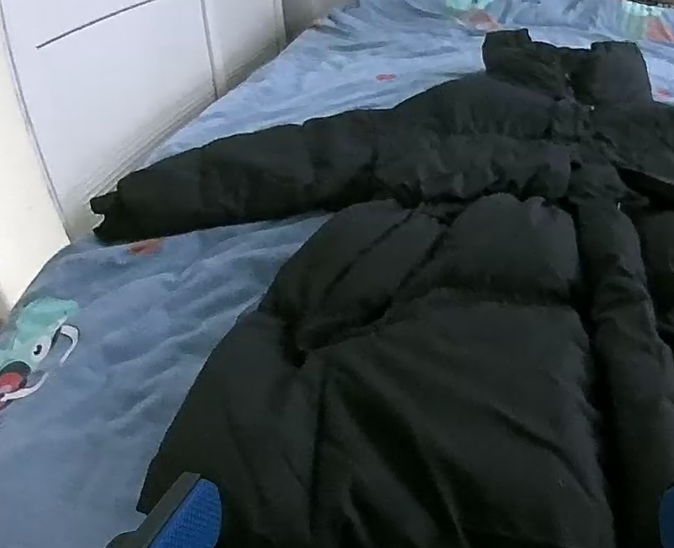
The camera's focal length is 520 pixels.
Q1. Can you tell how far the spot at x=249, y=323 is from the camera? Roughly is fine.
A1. 35 centimeters

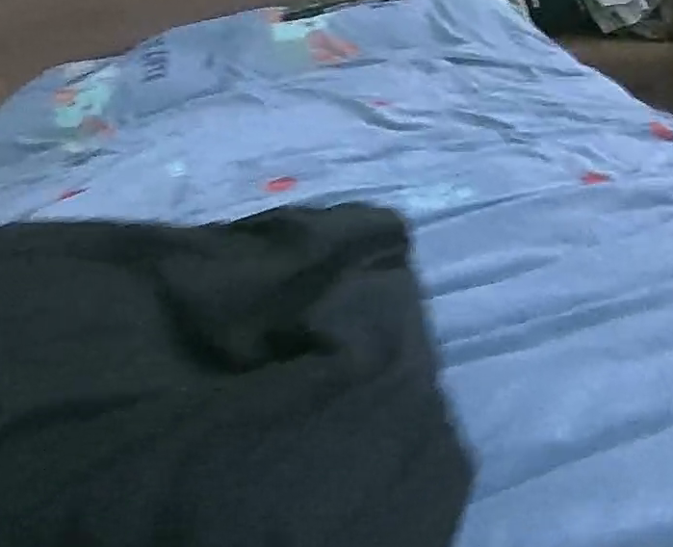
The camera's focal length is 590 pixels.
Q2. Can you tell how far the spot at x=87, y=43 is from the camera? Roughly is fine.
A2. 143 centimeters

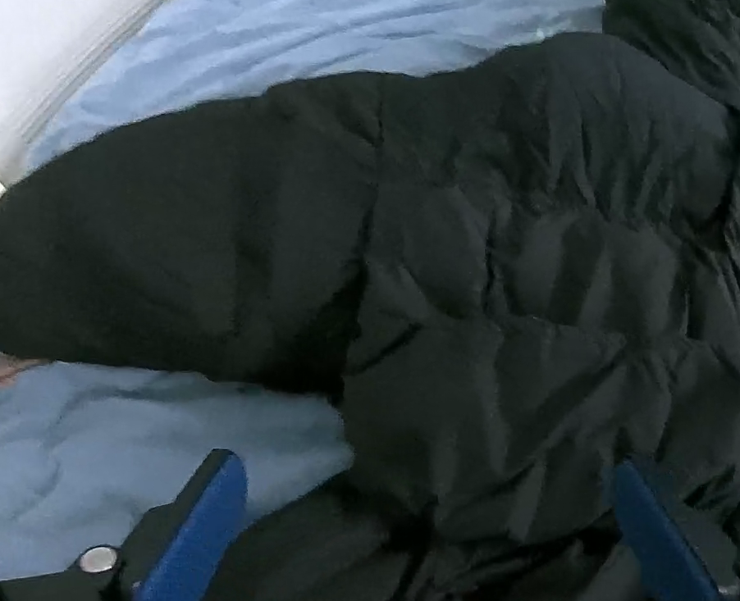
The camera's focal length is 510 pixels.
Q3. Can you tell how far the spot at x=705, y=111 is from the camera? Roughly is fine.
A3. 26 centimeters

